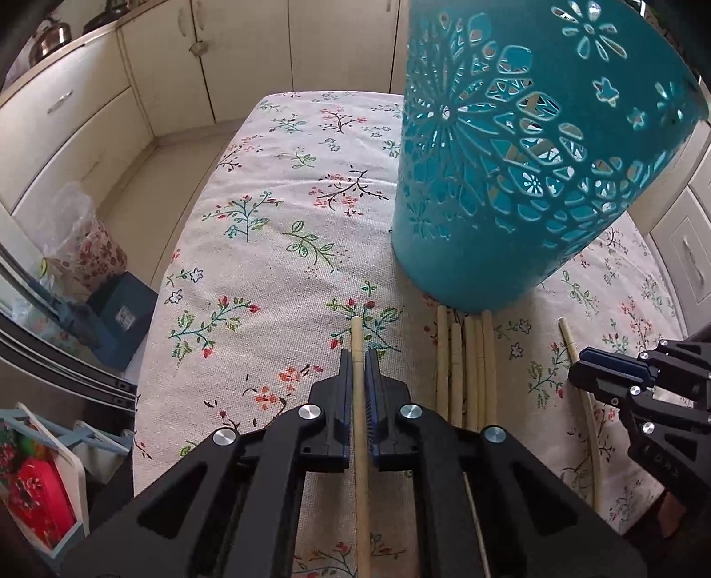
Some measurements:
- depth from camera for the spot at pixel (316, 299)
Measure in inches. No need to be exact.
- Roughly 6 in.
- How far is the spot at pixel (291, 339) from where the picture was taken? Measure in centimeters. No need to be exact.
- Roughly 13 cm.
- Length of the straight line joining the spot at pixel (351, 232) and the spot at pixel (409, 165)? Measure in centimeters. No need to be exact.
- Roughly 7 cm.
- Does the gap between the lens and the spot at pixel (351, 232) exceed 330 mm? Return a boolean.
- False
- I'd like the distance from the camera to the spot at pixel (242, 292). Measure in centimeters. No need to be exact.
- Roughly 14 cm.
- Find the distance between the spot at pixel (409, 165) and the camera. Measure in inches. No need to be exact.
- Roughly 4 in.
